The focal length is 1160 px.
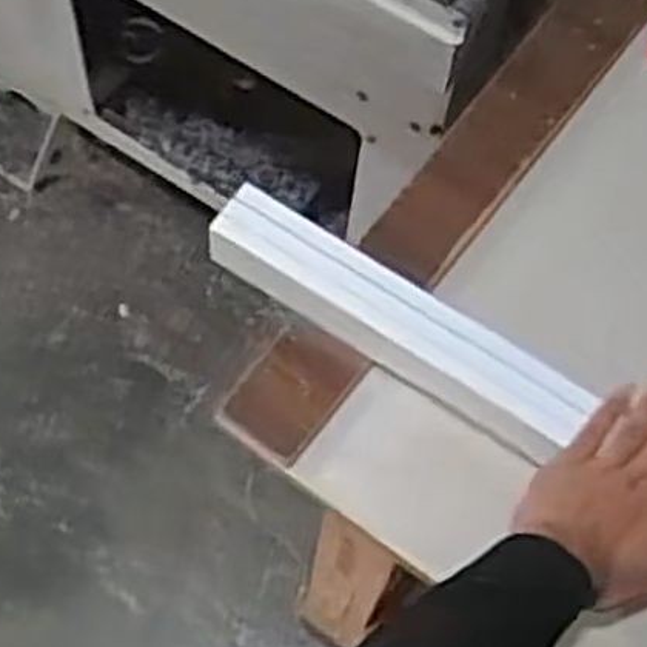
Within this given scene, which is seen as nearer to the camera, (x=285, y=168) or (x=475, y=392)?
(x=475, y=392)

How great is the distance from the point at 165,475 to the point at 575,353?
0.843 meters

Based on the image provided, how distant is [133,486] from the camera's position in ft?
5.316

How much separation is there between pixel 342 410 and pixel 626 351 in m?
0.235

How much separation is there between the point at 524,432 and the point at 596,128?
29.0 cm

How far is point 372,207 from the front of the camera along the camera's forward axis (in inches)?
53.62

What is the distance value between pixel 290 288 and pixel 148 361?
86.6cm

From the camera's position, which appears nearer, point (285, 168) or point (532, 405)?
point (532, 405)

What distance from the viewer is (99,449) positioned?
1.651 metres

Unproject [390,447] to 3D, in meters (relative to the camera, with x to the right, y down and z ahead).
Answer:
(0.049, 0.091, 0.844)

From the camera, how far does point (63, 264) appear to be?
1.776 m

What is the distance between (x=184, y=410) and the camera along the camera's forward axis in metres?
1.671

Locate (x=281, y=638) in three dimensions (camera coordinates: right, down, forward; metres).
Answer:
(-0.059, 0.436, 1.574)

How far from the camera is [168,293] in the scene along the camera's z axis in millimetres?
1741

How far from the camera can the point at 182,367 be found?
170.3 centimetres

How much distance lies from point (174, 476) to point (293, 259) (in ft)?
2.705

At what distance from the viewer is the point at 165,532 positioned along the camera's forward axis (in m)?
1.606

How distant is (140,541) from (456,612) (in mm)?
1097

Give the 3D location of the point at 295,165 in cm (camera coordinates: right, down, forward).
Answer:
(-4.2, -22.5, 167.8)

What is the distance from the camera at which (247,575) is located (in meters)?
1.597
